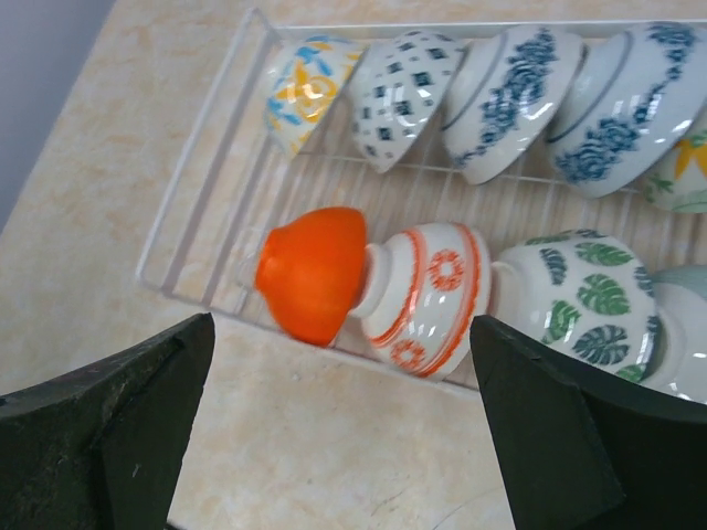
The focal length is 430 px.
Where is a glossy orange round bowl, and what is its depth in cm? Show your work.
Pixel: (310, 265)
Edges: (294, 337), (326, 209)
Size in the image = sqrt((326 - 294)**2 + (337 - 209)**2) = 132 px
Actual size ~ 9.2 cm
Distance from the camera = focal length * actual size / size in the image = 430 * 9.2 / 132 = 30.0 cm
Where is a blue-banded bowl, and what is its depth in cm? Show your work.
Pixel: (636, 94)
Edges: (577, 78), (683, 133)
Size in the image = sqrt((683 - 577)**2 + (133 - 78)**2) = 119 px
Actual size ~ 6.5 cm
Distance from the camera = focal length * actual size / size in the image = 430 * 6.5 / 119 = 23.5 cm
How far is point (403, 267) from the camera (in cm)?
26.1
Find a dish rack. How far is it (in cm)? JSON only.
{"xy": [234, 188], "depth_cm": 49.2}
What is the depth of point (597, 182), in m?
0.271
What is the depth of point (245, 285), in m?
0.447
